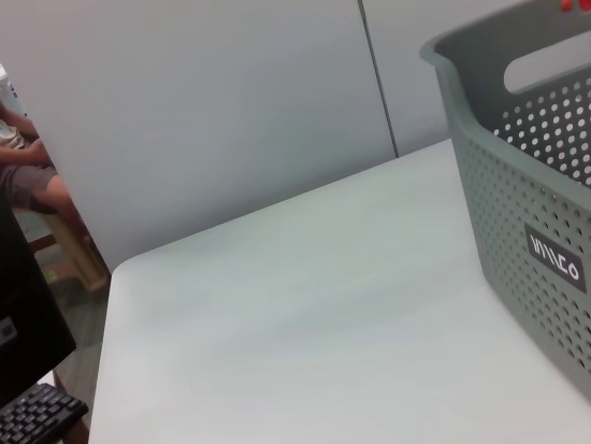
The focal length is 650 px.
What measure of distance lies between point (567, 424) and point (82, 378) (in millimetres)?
1857

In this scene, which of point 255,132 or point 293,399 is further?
point 255,132

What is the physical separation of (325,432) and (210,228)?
0.421 metres

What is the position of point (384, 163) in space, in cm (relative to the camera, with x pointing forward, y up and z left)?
(78.5, 7.0, -10.6)

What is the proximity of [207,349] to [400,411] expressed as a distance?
0.640 ft

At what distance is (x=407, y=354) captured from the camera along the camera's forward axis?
18.83 inches

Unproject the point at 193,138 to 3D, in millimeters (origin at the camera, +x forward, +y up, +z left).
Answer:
(764, 98, 119)

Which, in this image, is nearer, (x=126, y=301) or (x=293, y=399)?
(x=293, y=399)

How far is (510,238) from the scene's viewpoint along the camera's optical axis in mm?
411

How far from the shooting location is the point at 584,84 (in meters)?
0.511

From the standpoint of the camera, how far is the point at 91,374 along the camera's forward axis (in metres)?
2.011

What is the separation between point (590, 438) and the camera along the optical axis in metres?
0.372

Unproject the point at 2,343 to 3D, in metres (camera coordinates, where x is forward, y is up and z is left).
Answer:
(0.770, -0.144, 0.347)

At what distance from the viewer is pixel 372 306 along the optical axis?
0.542m

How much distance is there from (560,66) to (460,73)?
0.391 m

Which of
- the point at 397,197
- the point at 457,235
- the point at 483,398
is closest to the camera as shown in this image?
the point at 483,398

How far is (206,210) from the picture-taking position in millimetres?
805

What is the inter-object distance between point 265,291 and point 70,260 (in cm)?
203.1

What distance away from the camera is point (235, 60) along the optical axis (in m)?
0.735

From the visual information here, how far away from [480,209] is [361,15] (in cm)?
36.6

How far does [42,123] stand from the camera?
0.737 metres

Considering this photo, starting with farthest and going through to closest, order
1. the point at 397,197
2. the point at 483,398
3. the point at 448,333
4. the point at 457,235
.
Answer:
the point at 397,197, the point at 457,235, the point at 448,333, the point at 483,398
